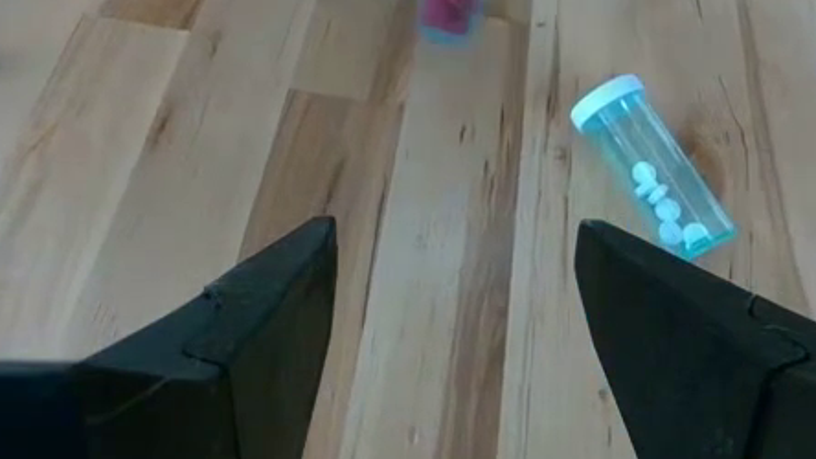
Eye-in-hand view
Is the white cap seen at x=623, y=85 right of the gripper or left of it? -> Right.
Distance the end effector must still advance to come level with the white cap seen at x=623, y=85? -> Around 0.10 metres.
